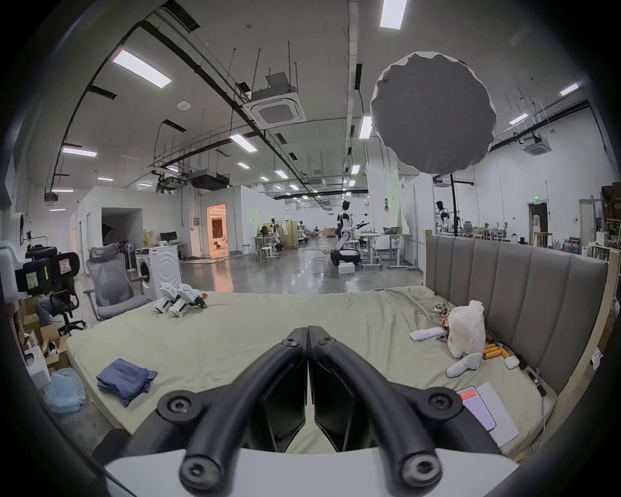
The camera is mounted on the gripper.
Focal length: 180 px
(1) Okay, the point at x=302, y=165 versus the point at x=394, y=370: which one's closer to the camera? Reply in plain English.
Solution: the point at x=394, y=370
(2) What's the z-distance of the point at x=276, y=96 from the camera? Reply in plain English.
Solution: I'd say 2.45 meters.
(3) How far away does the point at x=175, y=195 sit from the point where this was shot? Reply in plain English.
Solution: It's 6.64 meters away.
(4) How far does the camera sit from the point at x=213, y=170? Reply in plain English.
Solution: Estimated at 6.62 meters.
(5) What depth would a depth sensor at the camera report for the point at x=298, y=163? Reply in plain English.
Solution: Around 8.08 meters.
